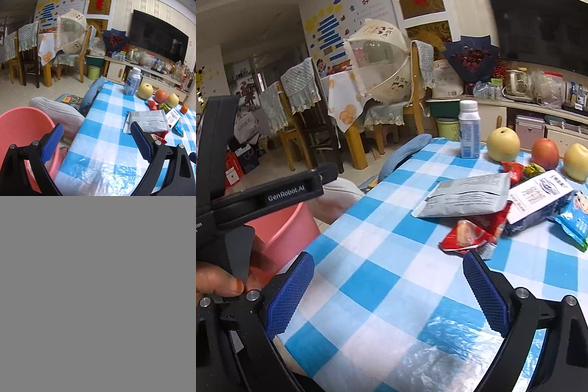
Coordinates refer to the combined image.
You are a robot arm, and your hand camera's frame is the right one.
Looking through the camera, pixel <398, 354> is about 0.141 metres away.
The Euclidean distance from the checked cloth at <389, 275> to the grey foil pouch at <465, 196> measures 0.142 metres.
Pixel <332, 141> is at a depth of 1.430 metres.
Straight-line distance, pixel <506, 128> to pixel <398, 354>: 0.456 metres.
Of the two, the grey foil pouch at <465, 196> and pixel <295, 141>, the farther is pixel <295, 141>.
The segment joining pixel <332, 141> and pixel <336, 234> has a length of 1.284 metres.
